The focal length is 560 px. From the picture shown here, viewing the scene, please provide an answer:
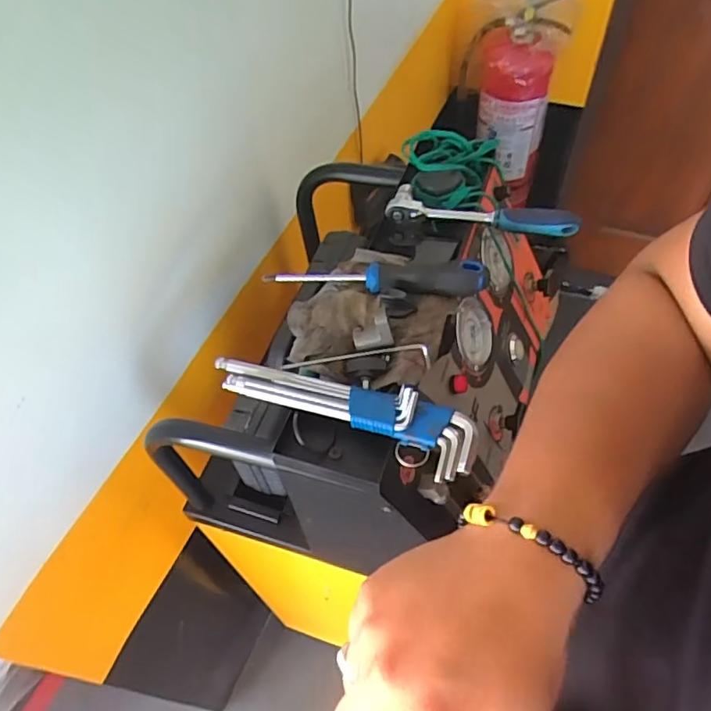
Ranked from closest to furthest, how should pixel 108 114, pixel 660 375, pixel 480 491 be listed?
pixel 660 375 → pixel 480 491 → pixel 108 114

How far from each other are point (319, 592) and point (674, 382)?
2.077 ft

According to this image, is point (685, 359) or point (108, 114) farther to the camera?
point (108, 114)

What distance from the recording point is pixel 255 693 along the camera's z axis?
46.00 inches

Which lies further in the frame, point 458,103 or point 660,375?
point 458,103

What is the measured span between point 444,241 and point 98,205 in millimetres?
502

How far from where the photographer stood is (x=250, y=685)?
1176mm

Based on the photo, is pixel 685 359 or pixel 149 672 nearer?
pixel 685 359

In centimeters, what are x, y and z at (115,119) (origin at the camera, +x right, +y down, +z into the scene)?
(-37.9, -36.8, 92.6)

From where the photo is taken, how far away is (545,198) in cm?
163.2

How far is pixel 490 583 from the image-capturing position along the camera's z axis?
236mm

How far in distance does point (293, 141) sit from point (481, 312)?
2.140 feet

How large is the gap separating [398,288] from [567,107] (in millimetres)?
1093

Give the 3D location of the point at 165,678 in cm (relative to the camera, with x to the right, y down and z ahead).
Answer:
(-30.6, 52.2, 85.6)

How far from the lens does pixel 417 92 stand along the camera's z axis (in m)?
1.301

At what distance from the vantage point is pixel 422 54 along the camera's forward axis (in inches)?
45.52

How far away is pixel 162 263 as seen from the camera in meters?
0.831

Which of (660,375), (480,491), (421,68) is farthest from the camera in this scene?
(421,68)

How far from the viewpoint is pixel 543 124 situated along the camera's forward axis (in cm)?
134.9

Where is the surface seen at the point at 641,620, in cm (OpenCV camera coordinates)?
(15.1, 14.0, 28.2)

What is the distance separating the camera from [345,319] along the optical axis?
501mm

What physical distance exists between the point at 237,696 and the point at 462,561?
116.8 centimetres

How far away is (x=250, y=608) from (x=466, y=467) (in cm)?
96.4
